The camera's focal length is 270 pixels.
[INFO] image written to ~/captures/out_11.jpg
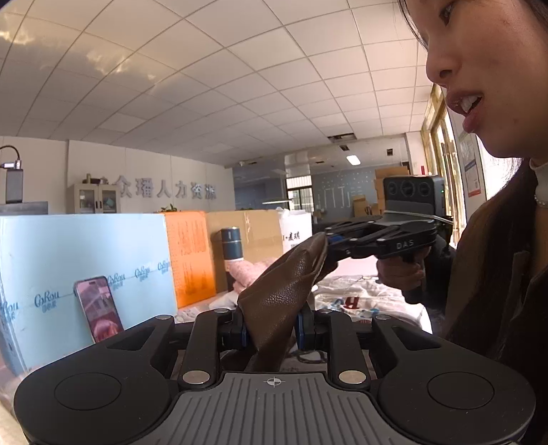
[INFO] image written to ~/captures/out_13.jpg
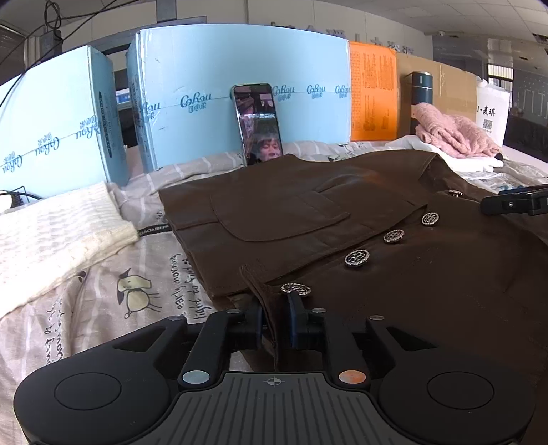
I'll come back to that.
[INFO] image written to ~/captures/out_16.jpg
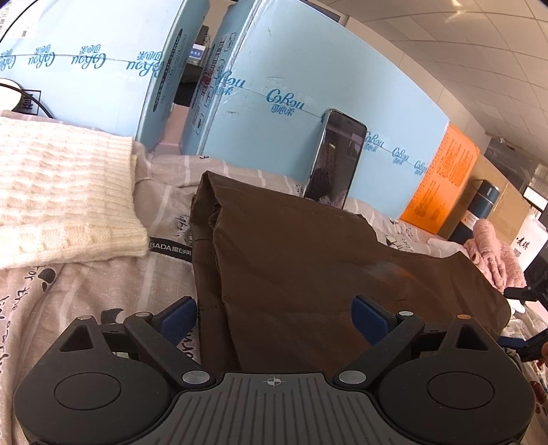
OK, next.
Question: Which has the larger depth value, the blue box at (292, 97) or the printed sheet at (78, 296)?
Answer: The blue box.

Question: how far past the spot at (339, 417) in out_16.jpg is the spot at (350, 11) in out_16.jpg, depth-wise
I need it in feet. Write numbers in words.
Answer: Nine feet.

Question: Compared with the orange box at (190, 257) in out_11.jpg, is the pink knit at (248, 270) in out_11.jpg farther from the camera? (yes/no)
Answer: No.

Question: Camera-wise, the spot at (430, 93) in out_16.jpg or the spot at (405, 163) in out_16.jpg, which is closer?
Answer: The spot at (405, 163) in out_16.jpg.

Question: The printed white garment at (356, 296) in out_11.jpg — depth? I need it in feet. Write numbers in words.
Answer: Two feet.

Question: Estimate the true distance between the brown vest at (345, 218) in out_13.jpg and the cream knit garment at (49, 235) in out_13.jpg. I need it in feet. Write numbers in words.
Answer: One foot.

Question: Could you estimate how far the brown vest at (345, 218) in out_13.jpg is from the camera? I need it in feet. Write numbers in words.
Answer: One foot.

